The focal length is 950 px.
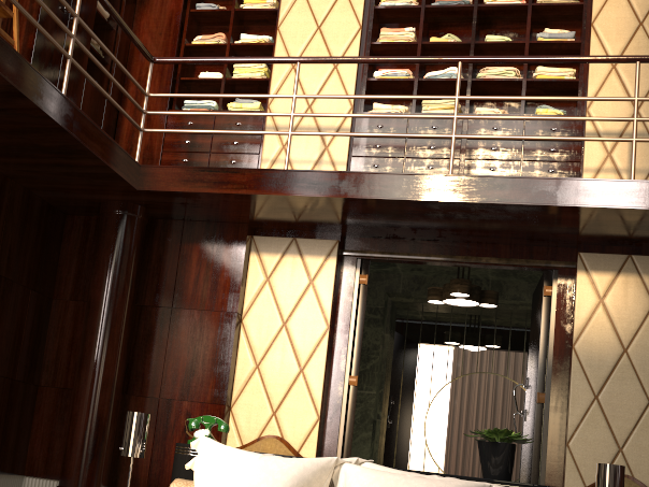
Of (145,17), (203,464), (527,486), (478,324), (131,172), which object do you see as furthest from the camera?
(478,324)

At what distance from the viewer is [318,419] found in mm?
6037

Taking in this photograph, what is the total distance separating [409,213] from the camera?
577 cm

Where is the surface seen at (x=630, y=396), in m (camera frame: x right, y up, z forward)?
(1.79, -0.90, 5.72)

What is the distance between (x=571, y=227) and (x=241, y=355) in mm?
2210

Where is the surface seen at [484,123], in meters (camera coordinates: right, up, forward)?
(1.04, 0.78, 6.40)

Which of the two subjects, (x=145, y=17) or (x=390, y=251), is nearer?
(x=390, y=251)

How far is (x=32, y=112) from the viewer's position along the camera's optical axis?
4709 mm

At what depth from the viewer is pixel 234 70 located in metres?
6.97

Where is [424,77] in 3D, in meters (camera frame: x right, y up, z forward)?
(0.69, 1.14, 6.74)

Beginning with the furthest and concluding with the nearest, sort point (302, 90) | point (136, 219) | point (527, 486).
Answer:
point (302, 90) > point (136, 219) > point (527, 486)

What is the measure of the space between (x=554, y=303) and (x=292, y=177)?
1849 millimetres

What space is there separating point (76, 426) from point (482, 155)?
314 centimetres

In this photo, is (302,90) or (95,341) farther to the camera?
(302,90)

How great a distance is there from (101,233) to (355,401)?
6.51 ft

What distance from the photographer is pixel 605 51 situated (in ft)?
20.7

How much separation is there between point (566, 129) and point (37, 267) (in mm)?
3578

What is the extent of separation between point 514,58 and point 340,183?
4.01ft

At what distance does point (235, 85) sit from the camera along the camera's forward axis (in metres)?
7.02

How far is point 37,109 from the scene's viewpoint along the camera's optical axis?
15.3 ft

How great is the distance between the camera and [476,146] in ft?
20.9

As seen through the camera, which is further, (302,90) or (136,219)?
(302,90)

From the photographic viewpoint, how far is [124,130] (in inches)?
271
